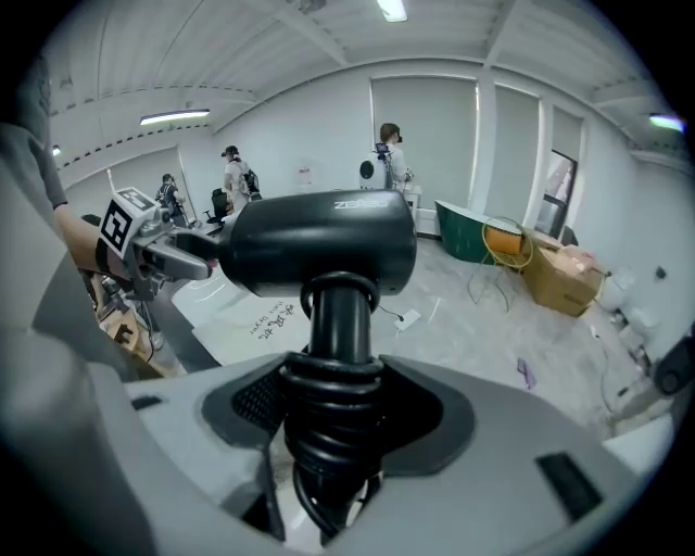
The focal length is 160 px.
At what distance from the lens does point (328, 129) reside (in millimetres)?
2166

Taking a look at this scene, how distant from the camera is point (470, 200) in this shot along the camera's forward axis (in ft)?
6.346

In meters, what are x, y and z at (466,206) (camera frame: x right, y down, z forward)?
(2.023, -1.099, 2.069)

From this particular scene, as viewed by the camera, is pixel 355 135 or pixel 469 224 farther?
pixel 355 135

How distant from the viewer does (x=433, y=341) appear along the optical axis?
1037mm

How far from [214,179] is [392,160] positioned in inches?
173.98

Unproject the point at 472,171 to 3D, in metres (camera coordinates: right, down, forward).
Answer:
(1.979, -1.548, 1.742)

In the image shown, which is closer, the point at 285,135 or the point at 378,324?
the point at 378,324

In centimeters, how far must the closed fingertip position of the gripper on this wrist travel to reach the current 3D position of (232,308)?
36.6

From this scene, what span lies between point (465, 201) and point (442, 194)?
379mm

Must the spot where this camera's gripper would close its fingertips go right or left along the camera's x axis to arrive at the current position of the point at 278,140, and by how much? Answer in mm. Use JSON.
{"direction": "left", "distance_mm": 1135}

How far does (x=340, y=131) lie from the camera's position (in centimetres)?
212.9

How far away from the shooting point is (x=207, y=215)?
11.368ft

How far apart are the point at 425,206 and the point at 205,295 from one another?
2928mm

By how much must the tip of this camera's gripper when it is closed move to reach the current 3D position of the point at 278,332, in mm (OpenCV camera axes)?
(-111, 60, 202)

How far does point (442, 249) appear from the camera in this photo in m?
2.169

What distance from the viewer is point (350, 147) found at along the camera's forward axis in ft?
7.316

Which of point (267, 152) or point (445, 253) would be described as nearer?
point (445, 253)

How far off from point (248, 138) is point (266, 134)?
0.574 metres

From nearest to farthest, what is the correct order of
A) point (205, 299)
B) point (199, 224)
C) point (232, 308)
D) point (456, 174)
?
point (232, 308), point (205, 299), point (456, 174), point (199, 224)

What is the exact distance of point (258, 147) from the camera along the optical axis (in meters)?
2.729

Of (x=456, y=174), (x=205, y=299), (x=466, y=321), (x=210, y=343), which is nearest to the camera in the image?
(x=210, y=343)

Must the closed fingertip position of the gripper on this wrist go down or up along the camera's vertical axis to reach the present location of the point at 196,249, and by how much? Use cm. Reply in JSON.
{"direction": "up", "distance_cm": 9.8}

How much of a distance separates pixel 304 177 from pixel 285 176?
0.680 meters

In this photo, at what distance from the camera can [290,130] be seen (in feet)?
7.738

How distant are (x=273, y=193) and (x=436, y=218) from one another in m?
3.275

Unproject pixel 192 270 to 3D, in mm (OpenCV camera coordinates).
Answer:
(-181, -7, 166)
